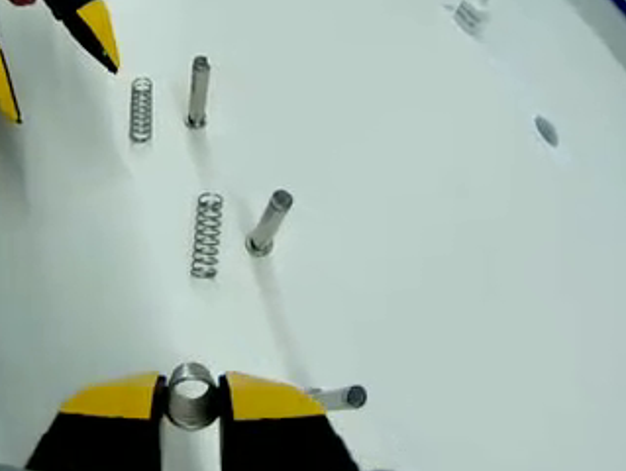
Find the distance between the surface at <156, 83> and the camera.
=> 28.5 cm
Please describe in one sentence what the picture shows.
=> The picture shows a black and yellow gripper holding a small metal cylindrical part above a white surface, on which lie metal springs and pins, with another black and yellow tool partly visible at the upper left.
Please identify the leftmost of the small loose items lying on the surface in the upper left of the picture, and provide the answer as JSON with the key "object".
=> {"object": "metal coil spring"}
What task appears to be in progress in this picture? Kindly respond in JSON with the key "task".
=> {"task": "picking up and handling small metal parts, possibly for sorting or assembly"}
Depth reading at the loose spring located at <138, 108>?
=> 26.3 cm
